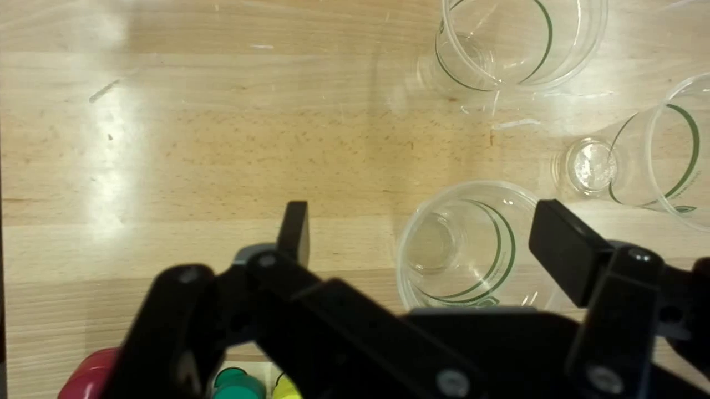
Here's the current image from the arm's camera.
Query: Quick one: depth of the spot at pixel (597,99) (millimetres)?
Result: I'd estimate 345 mm.
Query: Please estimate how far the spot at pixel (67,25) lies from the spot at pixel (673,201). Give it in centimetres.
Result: It comes to 46.0 cm.
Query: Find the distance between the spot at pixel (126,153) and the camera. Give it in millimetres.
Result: 307 mm or so.
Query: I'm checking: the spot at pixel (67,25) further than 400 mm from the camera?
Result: Nope
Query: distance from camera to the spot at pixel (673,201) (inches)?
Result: It's about 11.5 in away.
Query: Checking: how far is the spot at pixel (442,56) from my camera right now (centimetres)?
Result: Its depth is about 33.0 cm.
